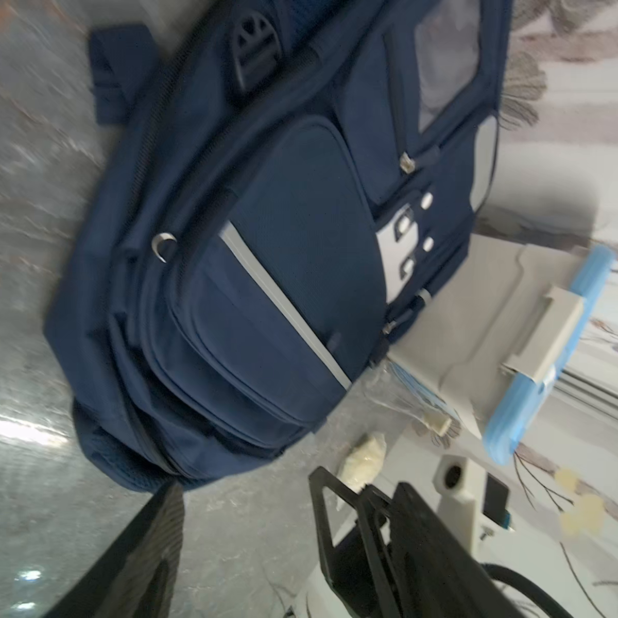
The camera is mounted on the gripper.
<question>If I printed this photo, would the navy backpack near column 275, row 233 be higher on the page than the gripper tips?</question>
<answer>Yes.</answer>
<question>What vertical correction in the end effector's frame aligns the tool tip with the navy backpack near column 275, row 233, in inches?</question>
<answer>Up: 1.1 inches.</answer>
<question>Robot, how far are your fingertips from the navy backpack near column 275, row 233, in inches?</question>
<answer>About 6.0 inches.</answer>
